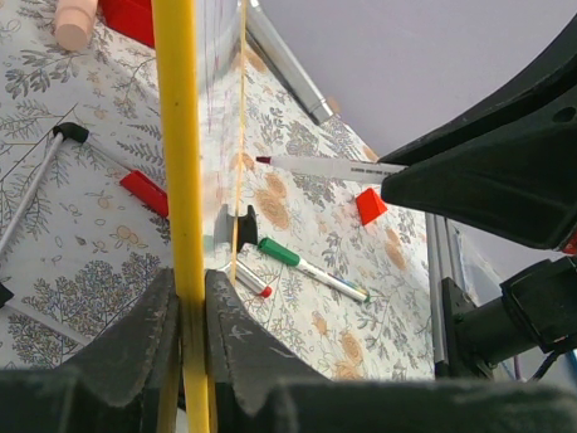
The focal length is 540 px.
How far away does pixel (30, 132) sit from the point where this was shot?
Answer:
The z-distance from the camera to pixel (30, 132) is 327 mm.
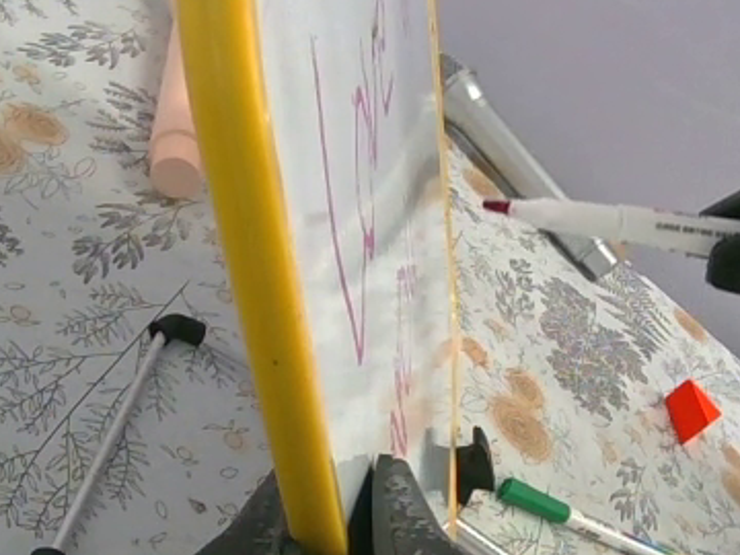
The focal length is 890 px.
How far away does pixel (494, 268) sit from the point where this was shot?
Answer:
The z-distance from the camera to pixel (494, 268) is 630 mm.
